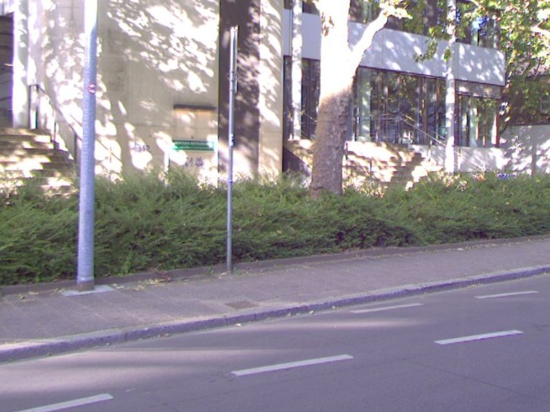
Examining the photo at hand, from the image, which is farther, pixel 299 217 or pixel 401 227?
pixel 401 227

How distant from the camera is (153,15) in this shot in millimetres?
17355

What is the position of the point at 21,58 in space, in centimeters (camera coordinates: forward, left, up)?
(1655, 598, 338)

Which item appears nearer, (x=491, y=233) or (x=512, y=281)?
(x=512, y=281)

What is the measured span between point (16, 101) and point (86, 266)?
9739 millimetres

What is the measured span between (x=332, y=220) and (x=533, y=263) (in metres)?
3.26

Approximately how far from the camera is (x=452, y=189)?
14.3 meters

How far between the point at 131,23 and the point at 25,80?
280cm

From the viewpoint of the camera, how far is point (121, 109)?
17.1 meters

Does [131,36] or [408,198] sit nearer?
[408,198]

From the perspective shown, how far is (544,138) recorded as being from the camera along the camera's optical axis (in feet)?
137

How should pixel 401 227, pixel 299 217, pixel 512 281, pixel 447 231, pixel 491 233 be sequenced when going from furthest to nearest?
1. pixel 491 233
2. pixel 447 231
3. pixel 401 227
4. pixel 299 217
5. pixel 512 281

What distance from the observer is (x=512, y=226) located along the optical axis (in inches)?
529

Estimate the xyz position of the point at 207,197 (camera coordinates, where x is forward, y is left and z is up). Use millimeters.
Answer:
(11042, 1064, 143)

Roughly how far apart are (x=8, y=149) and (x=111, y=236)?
7357 mm

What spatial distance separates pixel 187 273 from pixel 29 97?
33.5ft

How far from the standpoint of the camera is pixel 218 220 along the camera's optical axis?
978 cm

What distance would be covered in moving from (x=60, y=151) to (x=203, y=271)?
29.3 feet

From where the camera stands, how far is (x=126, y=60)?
17022 millimetres

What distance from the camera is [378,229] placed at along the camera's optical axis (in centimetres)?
1138

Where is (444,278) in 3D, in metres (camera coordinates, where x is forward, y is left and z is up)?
(9.24, -2.31, -0.95)

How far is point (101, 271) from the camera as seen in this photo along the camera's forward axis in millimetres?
8610

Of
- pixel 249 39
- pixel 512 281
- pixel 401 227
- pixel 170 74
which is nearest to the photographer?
pixel 512 281
